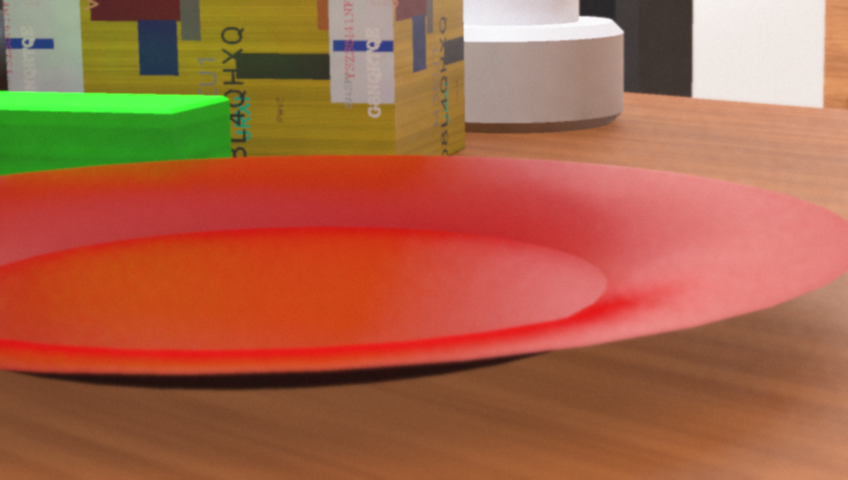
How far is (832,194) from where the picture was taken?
0.488 metres

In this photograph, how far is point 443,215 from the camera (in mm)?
427

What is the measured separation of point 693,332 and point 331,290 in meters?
0.070

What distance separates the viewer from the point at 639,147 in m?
0.586

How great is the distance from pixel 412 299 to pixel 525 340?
7.4cm

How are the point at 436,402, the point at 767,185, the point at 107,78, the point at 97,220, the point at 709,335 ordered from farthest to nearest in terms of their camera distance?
the point at 107,78
the point at 767,185
the point at 97,220
the point at 709,335
the point at 436,402

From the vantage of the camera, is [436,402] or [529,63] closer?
[436,402]

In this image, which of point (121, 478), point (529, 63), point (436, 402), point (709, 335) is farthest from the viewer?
point (529, 63)

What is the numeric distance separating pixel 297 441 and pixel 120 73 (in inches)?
11.39

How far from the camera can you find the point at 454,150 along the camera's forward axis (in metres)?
0.575

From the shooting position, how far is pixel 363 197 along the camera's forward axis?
0.440 meters

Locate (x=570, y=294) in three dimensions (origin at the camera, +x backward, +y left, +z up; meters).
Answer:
(-0.351, -0.027, -0.010)

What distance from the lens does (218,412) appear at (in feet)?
0.947

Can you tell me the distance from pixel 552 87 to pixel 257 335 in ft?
1.031

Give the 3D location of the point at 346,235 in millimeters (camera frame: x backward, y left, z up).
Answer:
(-417, 17, 1)

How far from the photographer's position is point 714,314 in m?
0.286

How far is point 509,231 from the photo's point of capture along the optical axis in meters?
0.412

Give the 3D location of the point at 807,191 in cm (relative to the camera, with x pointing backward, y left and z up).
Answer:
(-49.3, -10.1, 1.3)

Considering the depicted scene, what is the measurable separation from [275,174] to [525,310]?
0.439ft

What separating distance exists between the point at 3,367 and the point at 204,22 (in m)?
0.283

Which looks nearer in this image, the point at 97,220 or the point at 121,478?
the point at 121,478

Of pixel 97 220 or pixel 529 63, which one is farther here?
pixel 529 63

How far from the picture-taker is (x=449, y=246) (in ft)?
1.318
